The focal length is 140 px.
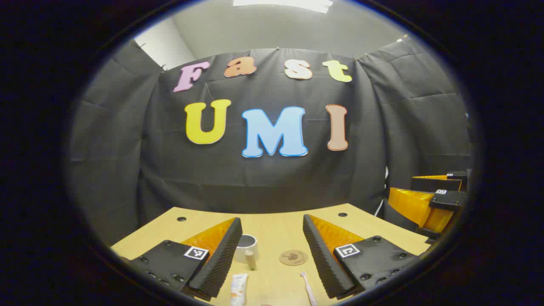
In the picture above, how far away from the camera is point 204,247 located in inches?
2.72

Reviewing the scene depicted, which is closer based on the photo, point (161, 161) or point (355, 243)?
point (355, 243)

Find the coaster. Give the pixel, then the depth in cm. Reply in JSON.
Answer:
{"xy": [293, 257], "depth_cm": 27.5}

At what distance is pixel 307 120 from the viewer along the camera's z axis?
63.9 centimetres

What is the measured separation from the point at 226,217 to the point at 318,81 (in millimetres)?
929

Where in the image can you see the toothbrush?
(309, 289)

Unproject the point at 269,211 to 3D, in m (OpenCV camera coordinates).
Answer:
(-0.012, 0.315, 0.642)

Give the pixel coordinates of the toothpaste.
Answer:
(239, 289)

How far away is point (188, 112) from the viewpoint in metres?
0.60

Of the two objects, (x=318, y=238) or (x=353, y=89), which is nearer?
(x=318, y=238)

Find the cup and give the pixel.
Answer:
(247, 246)

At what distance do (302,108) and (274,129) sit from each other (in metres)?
0.20

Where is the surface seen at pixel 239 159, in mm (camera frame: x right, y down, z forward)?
(-154, 14, 630)

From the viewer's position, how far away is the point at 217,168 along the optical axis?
0.62 metres

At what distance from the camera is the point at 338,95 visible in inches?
25.76

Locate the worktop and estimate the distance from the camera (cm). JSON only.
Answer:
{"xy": [276, 229], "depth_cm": 44.2}

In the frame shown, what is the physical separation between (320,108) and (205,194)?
31.10 inches

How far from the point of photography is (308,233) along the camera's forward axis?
104mm

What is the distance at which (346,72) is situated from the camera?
2.135 ft

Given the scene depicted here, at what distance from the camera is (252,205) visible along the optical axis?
63.6cm

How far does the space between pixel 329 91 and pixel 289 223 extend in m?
0.80

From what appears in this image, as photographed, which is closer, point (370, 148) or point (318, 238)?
point (318, 238)
